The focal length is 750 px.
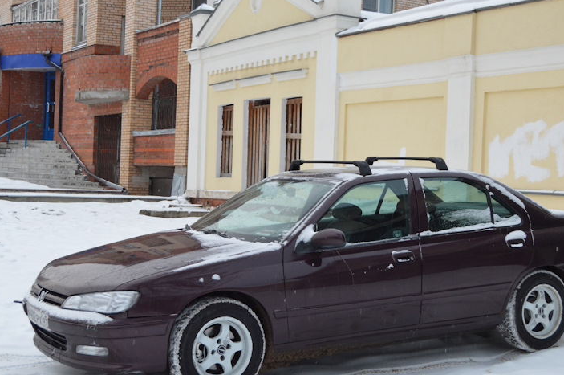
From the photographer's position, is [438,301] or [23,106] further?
[23,106]

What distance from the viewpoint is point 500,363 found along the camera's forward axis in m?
5.61

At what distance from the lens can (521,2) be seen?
35.6 ft

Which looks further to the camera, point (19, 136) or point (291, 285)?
point (19, 136)

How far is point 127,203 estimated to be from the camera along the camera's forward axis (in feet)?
57.6

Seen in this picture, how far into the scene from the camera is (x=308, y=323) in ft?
16.3

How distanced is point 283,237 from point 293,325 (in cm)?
59

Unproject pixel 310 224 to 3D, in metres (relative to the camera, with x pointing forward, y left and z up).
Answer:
(5.11, -0.20, -0.25)

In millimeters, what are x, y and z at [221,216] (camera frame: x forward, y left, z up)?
(5960, 488, -231)

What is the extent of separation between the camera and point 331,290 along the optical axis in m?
5.02

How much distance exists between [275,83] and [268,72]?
17.1 inches

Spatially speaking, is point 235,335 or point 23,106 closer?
point 235,335

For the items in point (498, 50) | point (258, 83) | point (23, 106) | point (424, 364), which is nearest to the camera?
point (424, 364)

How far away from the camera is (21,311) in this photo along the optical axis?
6991 millimetres

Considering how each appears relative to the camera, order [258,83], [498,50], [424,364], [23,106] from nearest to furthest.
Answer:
[424,364] → [498,50] → [258,83] → [23,106]

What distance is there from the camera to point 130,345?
4.46m

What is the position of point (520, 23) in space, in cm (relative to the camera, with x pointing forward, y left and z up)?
(1088, -348, 239)

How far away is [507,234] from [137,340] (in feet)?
9.82

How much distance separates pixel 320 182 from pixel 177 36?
50.4ft

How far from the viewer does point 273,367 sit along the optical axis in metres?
5.50

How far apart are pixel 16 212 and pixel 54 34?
14055 mm

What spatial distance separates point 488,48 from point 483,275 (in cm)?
647

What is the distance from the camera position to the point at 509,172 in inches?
438
